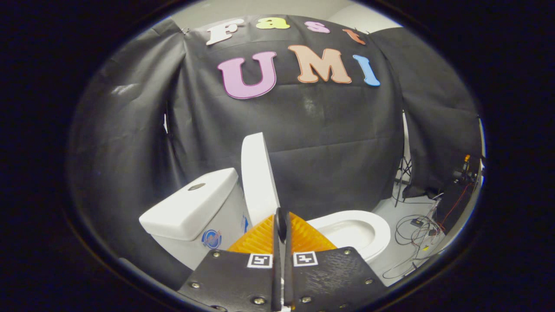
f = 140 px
farther-by the surface at [194, 118] vs the surface at [200, 212] (metres): 0.42
dist the cistern seen at [190, 208] to the surface at [399, 126] (metres): 1.22
the surface at [258, 233] to the surface at [200, 212] dist (metres): 0.13
